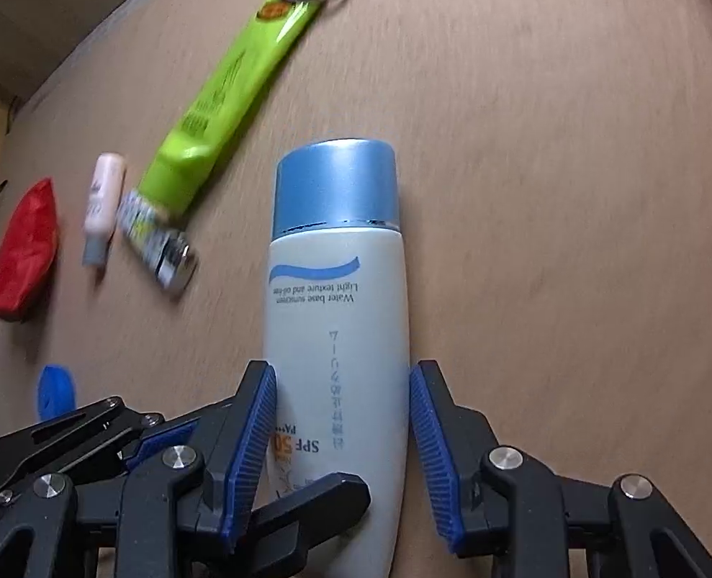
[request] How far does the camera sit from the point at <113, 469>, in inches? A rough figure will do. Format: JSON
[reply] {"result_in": 5}
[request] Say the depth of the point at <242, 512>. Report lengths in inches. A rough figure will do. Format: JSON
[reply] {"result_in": 3}
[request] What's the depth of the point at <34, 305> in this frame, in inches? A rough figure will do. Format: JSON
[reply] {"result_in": 12}
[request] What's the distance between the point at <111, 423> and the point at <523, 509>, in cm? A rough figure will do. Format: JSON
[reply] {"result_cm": 14}
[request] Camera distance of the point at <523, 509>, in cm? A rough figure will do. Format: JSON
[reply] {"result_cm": 7}
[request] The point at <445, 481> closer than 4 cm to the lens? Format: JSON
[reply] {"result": false}
